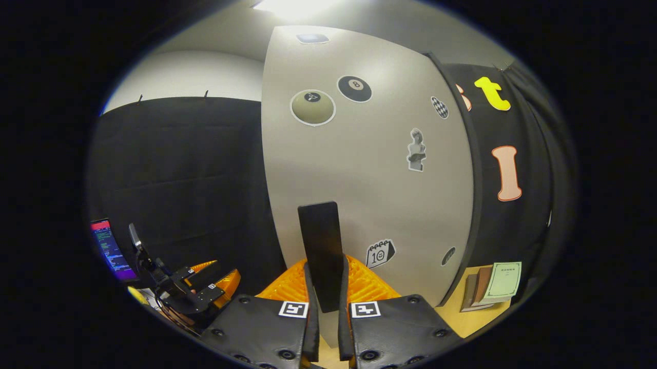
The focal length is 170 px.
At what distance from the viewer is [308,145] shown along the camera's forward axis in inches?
5.78

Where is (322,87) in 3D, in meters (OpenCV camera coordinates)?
(-0.007, -0.124, 0.146)

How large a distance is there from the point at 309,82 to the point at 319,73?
0.02 meters

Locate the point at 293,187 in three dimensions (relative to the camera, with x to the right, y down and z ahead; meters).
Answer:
(-0.033, 0.000, 0.147)

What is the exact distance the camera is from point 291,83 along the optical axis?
0.472ft

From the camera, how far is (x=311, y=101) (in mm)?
143

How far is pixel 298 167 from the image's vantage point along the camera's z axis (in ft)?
0.48

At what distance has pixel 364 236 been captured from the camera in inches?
6.79

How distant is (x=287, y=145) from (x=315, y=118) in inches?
1.61

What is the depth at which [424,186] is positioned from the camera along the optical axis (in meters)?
0.19

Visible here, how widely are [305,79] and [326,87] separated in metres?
0.03

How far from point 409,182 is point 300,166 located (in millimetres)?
137

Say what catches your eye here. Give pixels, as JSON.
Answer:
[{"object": "lit screen", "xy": [107, 251]}]

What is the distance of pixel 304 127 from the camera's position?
0.15 meters

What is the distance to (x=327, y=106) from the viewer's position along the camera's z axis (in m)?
0.15
